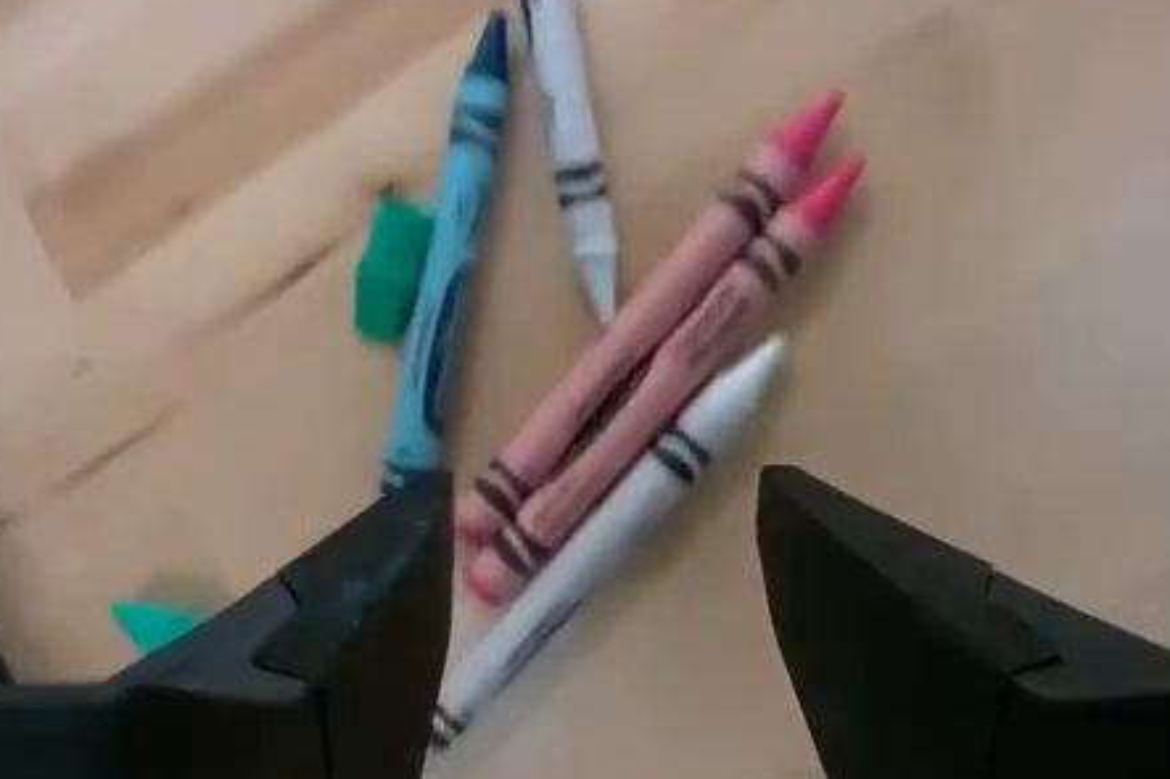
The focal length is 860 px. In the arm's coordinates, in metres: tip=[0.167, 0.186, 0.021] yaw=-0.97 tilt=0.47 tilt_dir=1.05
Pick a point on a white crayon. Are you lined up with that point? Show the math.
White crayon: pixel (693, 439)
Going straight down, the gripper lands at: (639, 493)
Error right in the picture ≈ 0.008 m
Error up in the picture ≈ 0.009 m
Picture right, in the arm's axes = (cos(yaw), sin(yaw)) = (cos(-0.97), sin(-0.97)) = (0.565, -0.825)
Picture up, in the arm's axes = (-sin(yaw), cos(yaw)) = (0.825, 0.565)
Move = error right * picture right + error up * picture up = 0.008 * (0.565, -0.825) + 0.009 * (0.825, 0.565) = (0.012, -0.002) m
Target = tip + move = (0.167, 0.186) + (0.012, -0.002) = (0.179, 0.184) m
Distance to move = sqrt(0.012^2 + (-0.002)^2) = 0.012 m
Lined up (within 0.02 m)? 0.012 < 0.02, so yes
